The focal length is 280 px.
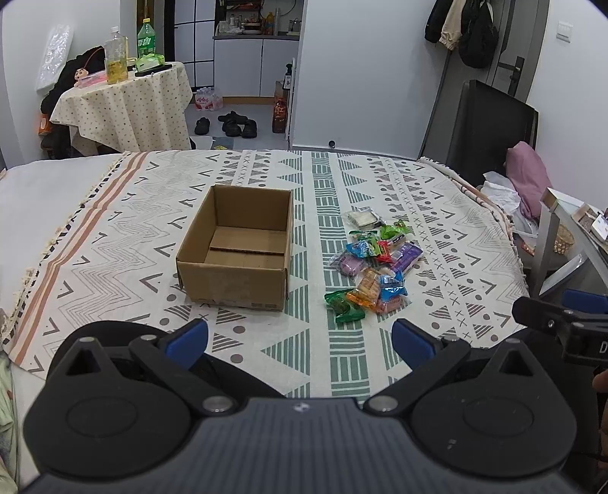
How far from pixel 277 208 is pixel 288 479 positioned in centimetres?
49.2

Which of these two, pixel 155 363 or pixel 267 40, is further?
pixel 267 40

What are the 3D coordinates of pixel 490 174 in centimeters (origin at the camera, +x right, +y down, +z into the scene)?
(63.4, -26.2, 76.4)

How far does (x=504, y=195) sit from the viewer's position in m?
0.728

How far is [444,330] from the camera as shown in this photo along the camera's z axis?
422mm

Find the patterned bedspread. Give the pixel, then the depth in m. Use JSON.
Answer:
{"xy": [114, 243], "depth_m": 0.496}

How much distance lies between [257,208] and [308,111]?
134.8cm

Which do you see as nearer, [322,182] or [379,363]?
[379,363]

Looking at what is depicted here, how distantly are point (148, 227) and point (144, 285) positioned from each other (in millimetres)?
166

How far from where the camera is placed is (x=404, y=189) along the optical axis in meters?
0.731

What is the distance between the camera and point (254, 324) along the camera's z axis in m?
0.410

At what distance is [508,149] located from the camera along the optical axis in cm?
75.4

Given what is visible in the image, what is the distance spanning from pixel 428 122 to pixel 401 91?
0.300m

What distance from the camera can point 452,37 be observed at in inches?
38.51

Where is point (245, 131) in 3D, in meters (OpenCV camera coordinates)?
(-0.402, -0.889, 1.910)

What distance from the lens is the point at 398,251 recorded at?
20.24 inches

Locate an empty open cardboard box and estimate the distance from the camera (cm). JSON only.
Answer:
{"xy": [236, 247], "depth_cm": 50.4}

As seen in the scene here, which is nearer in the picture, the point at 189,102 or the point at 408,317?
the point at 408,317

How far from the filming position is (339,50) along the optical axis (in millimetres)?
1307
